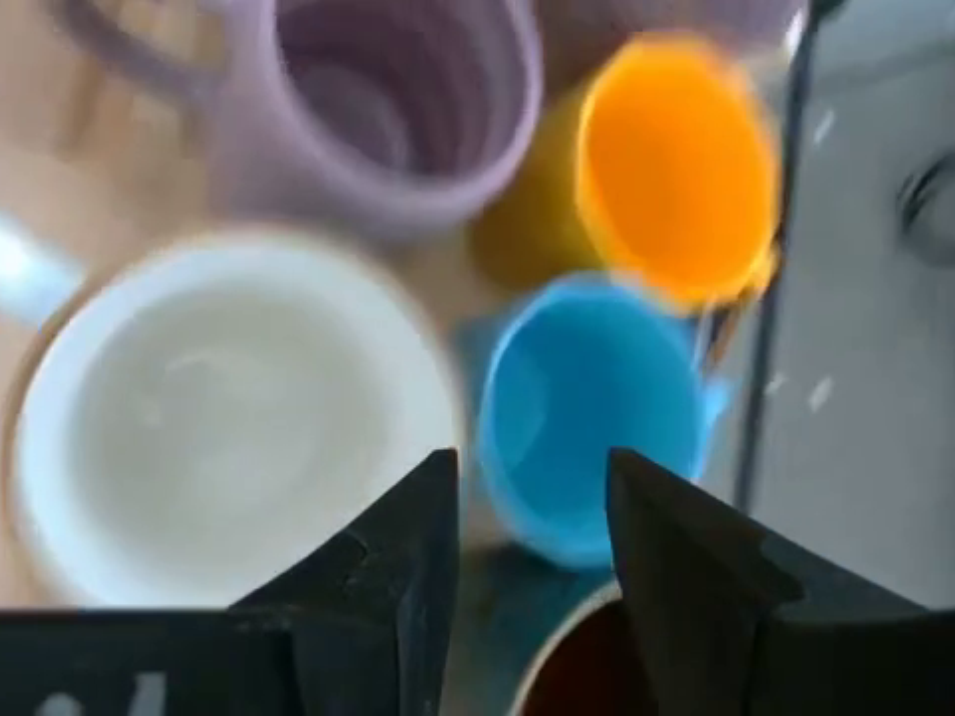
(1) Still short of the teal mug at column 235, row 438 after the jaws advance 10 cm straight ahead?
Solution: yes
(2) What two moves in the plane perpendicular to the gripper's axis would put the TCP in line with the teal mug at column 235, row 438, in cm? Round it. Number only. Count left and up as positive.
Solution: +11, -6
